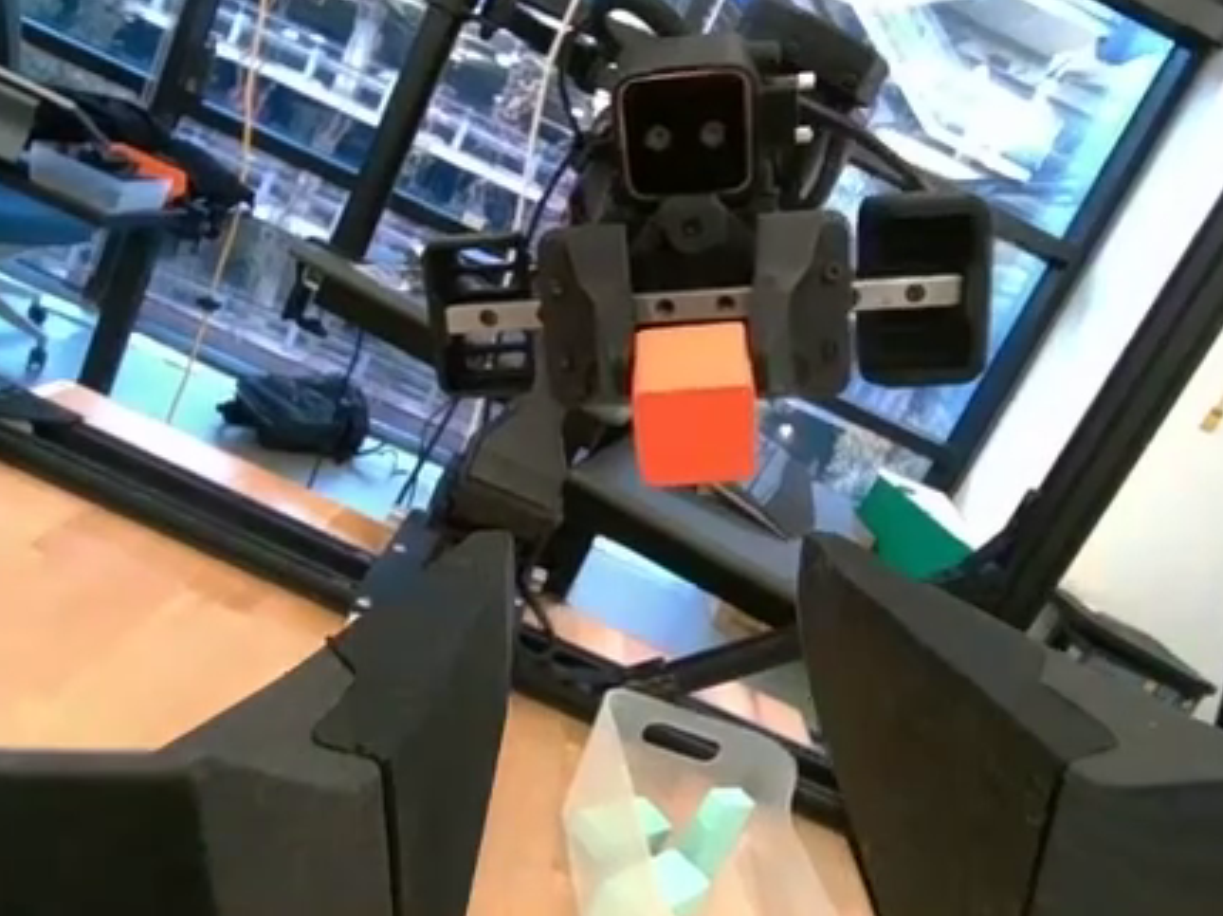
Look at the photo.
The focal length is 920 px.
1. In the real world, how wide is the orange-red block at x=695, y=382 in millimetres?
31
